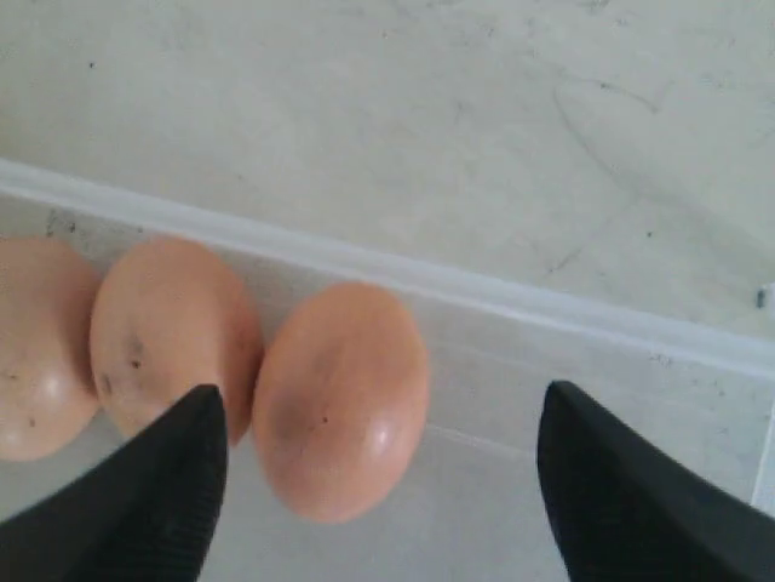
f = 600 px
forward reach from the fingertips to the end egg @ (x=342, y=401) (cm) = 0.9
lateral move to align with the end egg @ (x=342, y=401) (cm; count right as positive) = -0.9
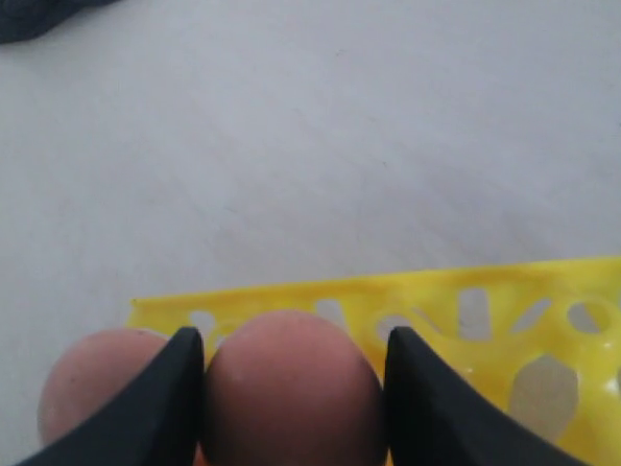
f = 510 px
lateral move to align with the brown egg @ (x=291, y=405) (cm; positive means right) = -0.1
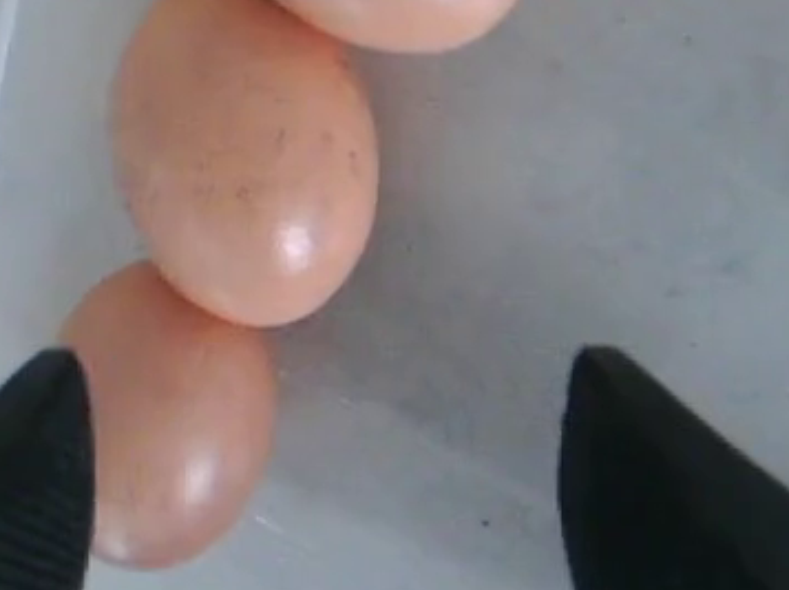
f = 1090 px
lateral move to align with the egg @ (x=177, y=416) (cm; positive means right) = -2.2
